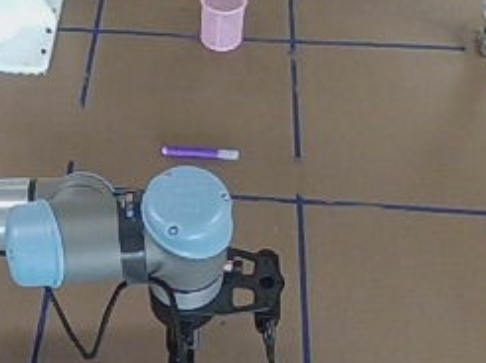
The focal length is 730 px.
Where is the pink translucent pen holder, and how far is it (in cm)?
(222, 12), 139.5 cm
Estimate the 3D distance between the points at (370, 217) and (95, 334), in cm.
49.9
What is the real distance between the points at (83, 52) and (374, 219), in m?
0.65
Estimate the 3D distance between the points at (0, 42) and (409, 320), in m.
0.92
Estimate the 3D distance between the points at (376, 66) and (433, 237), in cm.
40.8
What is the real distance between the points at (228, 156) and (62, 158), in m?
0.29
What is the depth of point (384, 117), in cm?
135.1
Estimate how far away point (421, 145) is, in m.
1.31
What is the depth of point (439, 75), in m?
1.42
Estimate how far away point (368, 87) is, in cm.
139.8
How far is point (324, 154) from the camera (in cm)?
130.3
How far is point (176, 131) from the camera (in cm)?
133.3
